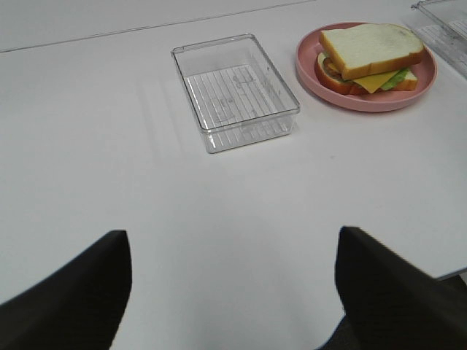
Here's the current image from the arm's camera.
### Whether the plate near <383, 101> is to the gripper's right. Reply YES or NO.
YES

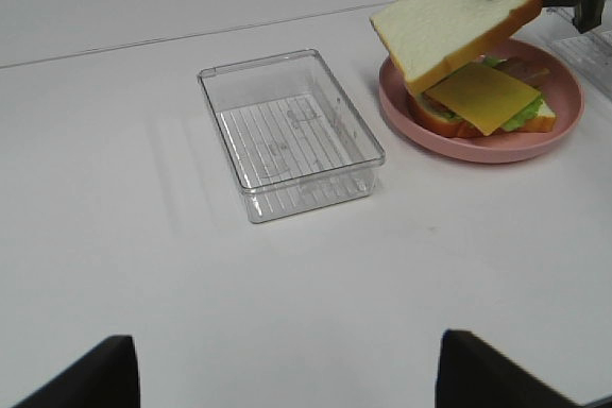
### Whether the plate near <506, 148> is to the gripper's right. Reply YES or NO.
YES

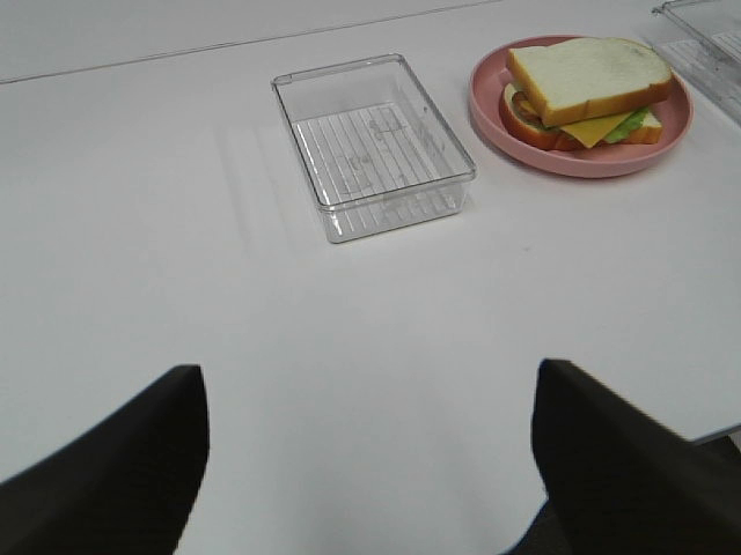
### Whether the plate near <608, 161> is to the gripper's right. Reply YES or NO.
YES

